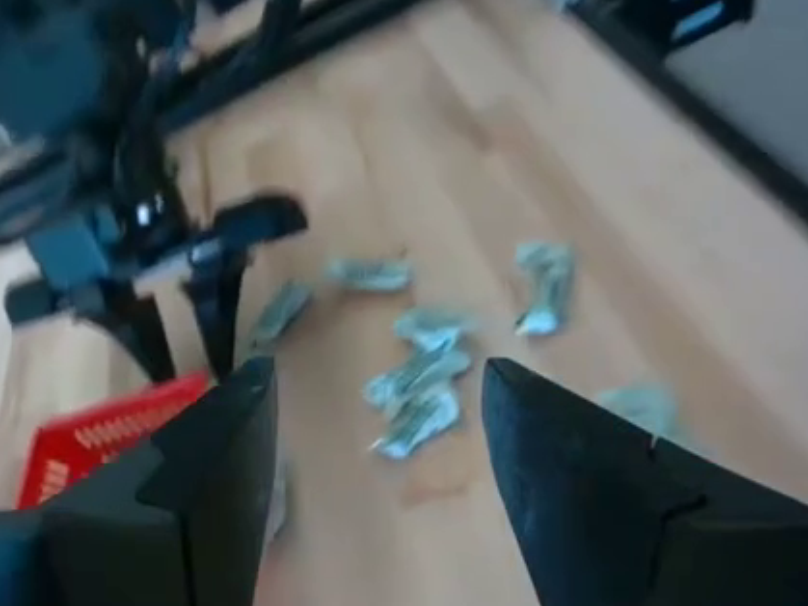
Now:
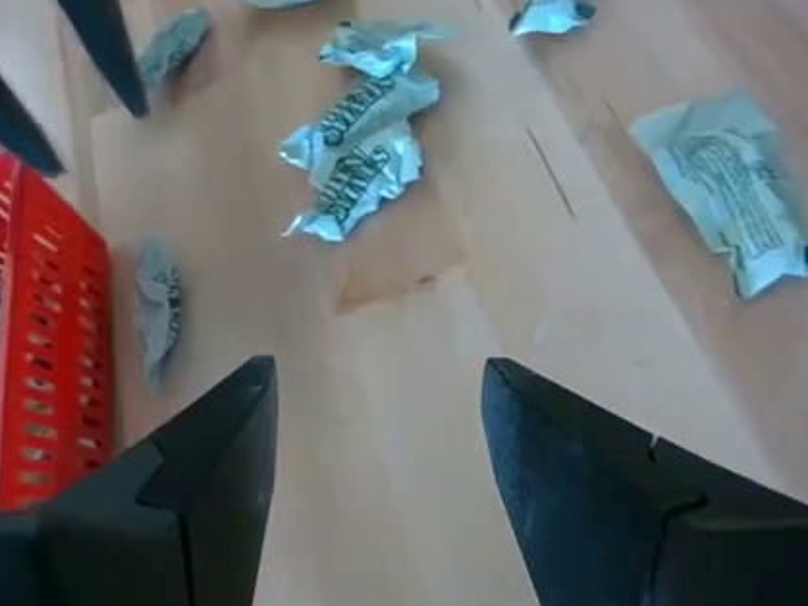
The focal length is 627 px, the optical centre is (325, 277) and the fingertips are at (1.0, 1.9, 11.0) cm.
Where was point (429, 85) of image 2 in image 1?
[464, 357]
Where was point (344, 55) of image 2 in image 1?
[408, 331]
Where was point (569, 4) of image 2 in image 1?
[552, 316]
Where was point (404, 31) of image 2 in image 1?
[449, 322]
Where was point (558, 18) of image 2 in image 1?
[545, 325]
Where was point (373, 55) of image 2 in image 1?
[428, 335]
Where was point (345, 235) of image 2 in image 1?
[407, 455]
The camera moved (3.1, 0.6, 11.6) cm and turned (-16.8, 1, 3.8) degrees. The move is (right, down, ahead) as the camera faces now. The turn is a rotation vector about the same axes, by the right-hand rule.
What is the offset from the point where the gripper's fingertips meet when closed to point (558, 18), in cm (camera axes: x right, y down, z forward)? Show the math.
Same point in image 1: (545, 325)
Lens distortion: small
With the camera's turn undone = (545, 325) rotated by (16.8, -1, -3.8) degrees = (534, 124)
Shift in y = 124 - 18 = 106 px
Pixels from centre = 124 - 277 = -153 px
Depth = (focal length * move down - pixels from centre * move ahead) / shift = (627 * 0.6 - (-153) * 11.6) / 106 = (376.2 - (-1774.8)) / 106 = 2151 / 106 = 20.3 cm
Right of the camera = (x - centre x) * depth / focal length = (558 - 325) * 20.3 / 627 = 7.5 cm
Down from the camera = (y - centre y) * depth / focal length = (18 - 277) * 20.3 / 627 = -8.4 cm
From the fingertips = (right, down, depth) - fingertips = (7.5, -8.4, 20.3) - (1.0, 1.9, 11.0) = (6.5, -10.3, 9.3) cm
Would closing now pinch that exact spot? no
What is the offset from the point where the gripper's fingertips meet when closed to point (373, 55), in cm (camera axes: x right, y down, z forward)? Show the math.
Same point in image 1: (428, 335)
Lens distortion: small
With the camera's turn undone = (428, 335) rotated by (16.8, -1, -3.8) degrees = (416, 143)
Shift in y = 143 - 55 = 88 px
Pixels from centre = 143 - 277 = -134 px
Depth = (focal length * move down - pixels from centre * move ahead) / shift = (627 * 0.6 - (-134) * 11.6) / 88 = (376.2 - (-1554.4)) / 88 = 1930.6 / 88 = 21.9 cm
Right of the camera = (x - centre x) * depth / focal length = (373 - 325) * 21.9 / 627 = 1.7 cm
Down from the camera = (y - centre y) * depth / focal length = (55 - 277) * 21.9 / 627 = -7.8 cm
From the fingertips = (right, down, depth) - fingertips = (1.7, -7.8, 21.9) - (1.0, 1.9, 11.0) = (0.7, -9.7, 10.9) cm
Would closing now pinch that exact spot? no
